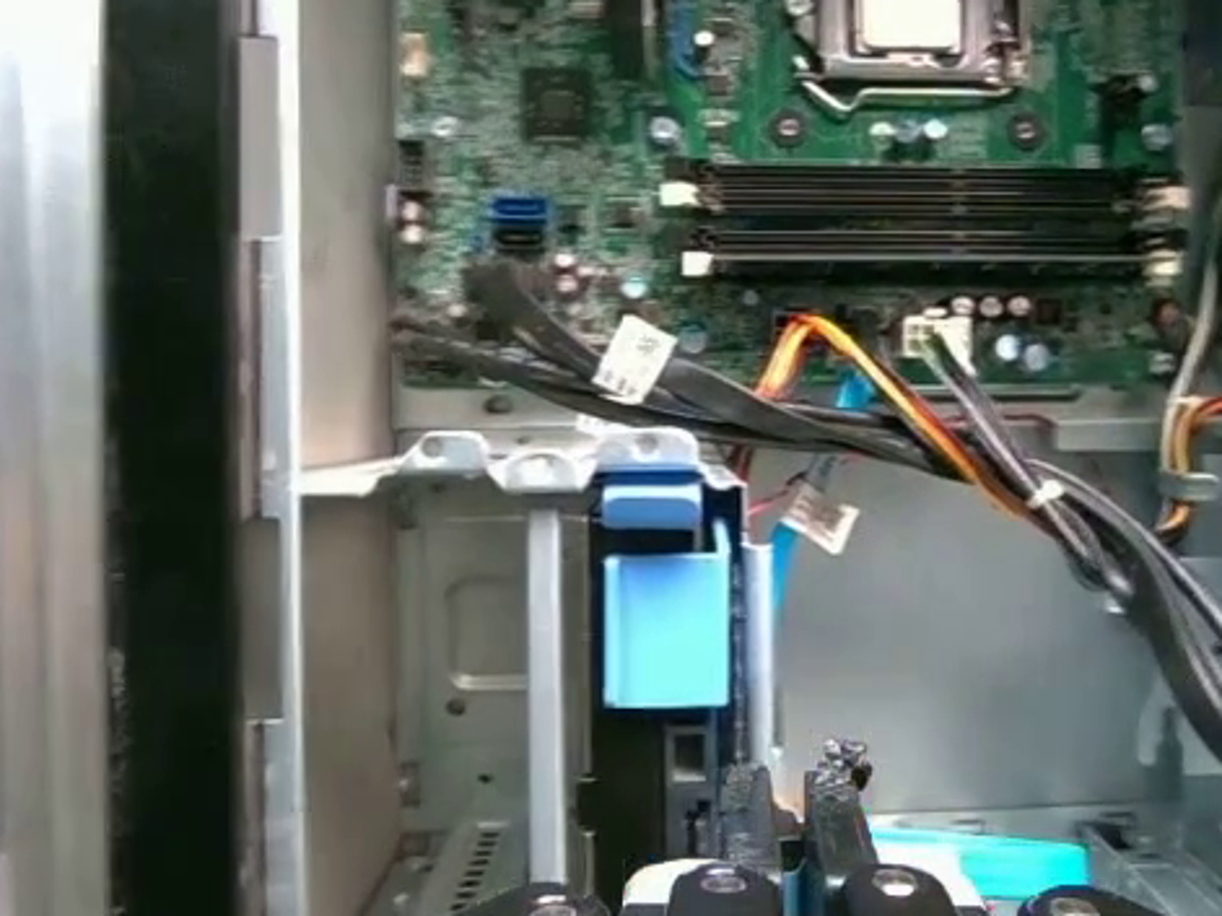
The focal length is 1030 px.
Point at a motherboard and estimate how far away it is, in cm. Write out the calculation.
Position in the image: (764, 48)
Edges: (400, 85), (1176, 85)
Size in pixels = 1176 − 400 = 776 px
Real size ≈ 24.4 cm
Depth = focal length × real size ÷ size in pixels = 1030 × 24.4 ÷ 776 = 32.4 cm
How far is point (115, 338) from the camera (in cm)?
15.2
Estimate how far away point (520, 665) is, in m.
0.326
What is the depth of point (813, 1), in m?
0.318
